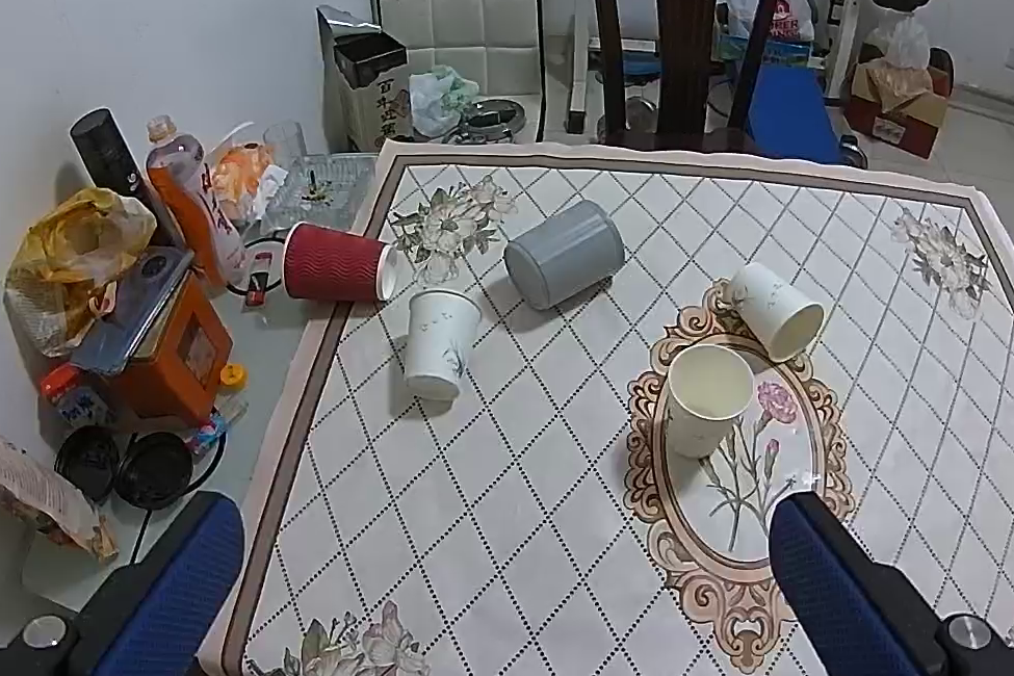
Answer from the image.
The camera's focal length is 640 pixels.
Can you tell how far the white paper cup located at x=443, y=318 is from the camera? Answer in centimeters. 59.7 cm
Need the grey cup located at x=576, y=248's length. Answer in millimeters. 119 mm
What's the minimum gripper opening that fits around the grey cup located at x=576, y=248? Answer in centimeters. 7.9 cm
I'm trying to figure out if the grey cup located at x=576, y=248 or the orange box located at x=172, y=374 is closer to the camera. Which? the orange box
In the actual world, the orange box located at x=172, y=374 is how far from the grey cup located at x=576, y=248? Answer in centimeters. 41.6 cm
